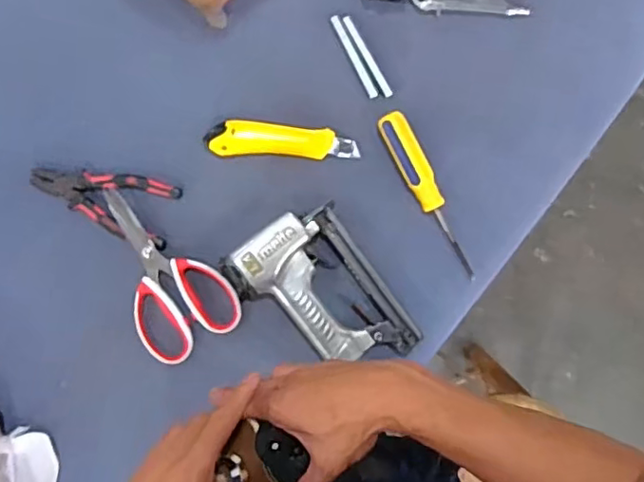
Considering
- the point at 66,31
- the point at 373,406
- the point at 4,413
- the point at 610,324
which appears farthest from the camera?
the point at 610,324

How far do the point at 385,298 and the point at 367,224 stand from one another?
0.273 feet

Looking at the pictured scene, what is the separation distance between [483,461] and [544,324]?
1139 mm

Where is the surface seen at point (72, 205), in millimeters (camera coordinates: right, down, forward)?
(-265, -38, 629)

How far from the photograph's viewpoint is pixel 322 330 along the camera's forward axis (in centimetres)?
61.7

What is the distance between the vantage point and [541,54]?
666 millimetres

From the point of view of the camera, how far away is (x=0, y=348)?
25.01 inches

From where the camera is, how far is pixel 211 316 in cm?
62.9

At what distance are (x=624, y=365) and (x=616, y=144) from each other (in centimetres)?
56.2

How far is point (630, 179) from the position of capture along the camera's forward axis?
5.018ft

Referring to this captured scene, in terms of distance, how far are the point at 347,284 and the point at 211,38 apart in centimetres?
30.6

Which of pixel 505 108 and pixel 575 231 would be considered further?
pixel 575 231

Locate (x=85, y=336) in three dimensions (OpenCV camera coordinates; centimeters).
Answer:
(-25.2, 10.1, 63.0)

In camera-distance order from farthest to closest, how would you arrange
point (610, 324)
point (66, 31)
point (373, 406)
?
point (610, 324) > point (66, 31) > point (373, 406)

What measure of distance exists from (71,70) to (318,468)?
52.9 cm

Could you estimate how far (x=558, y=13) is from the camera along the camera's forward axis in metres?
0.665

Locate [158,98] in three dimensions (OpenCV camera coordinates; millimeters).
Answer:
(-183, -160, 662)

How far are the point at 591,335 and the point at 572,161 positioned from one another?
2.966ft

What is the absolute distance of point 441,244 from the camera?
0.647 metres

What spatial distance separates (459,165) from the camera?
655 mm

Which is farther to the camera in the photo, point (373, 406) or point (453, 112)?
point (453, 112)

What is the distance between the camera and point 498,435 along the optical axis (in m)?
0.398

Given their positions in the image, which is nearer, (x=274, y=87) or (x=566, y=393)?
(x=274, y=87)
